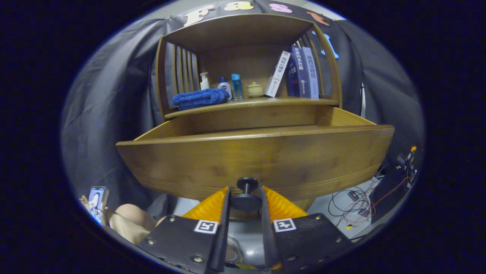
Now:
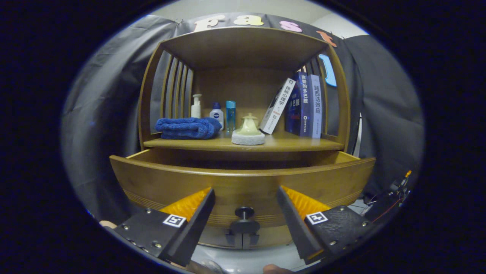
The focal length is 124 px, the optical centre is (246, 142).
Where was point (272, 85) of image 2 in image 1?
[270, 58]
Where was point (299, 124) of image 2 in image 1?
[298, 87]
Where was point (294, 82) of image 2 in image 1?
[288, 54]
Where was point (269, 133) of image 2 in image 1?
[272, 96]
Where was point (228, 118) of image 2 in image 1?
[234, 89]
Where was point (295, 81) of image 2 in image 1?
[289, 53]
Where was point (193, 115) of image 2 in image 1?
[203, 89]
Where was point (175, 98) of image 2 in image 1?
[185, 78]
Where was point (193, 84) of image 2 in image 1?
[198, 65]
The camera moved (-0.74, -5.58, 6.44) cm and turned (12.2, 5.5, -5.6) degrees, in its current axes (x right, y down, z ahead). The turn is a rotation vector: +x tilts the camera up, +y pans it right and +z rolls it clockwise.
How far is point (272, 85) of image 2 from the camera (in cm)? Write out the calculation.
In image 1: (270, 58)
Lens distortion: too large to triangulate
Depth by eye ≈ 54.8 cm
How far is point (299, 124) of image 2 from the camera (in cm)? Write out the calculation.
In image 1: (298, 87)
Lens distortion: too large to triangulate
Depth by eye ≈ 40.1 cm
